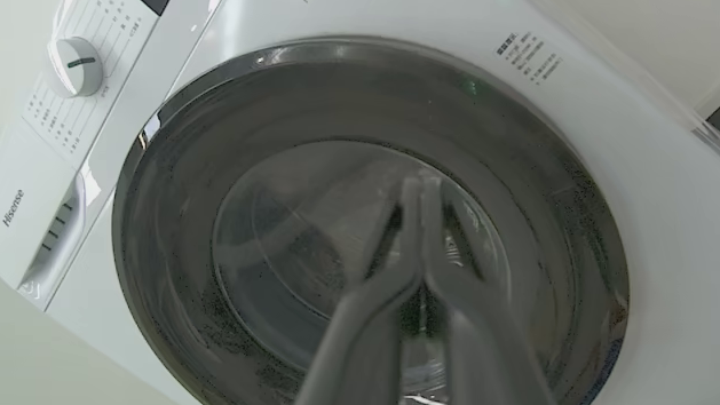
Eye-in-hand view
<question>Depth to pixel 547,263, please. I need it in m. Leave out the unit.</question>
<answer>0.48</answer>
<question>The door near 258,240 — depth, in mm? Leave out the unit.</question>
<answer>608</answer>
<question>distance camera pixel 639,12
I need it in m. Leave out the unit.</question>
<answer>0.93</answer>
